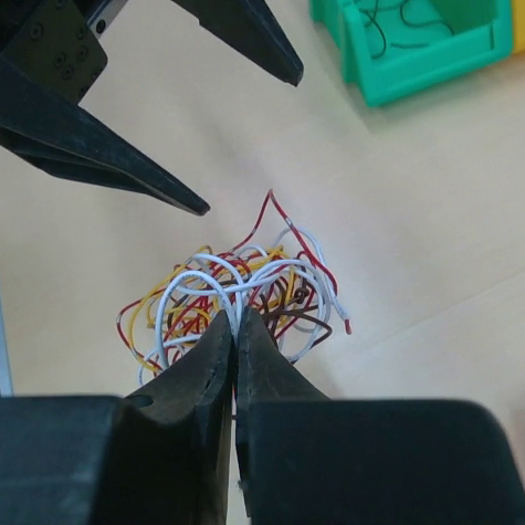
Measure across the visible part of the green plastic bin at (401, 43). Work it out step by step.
Real size: about 13.1 cm
Edges: (339, 50), (511, 50)
Apparent size = 511 - 339 = 172 px
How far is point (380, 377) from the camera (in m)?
0.290
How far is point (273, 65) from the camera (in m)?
0.191
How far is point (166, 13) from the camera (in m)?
0.489
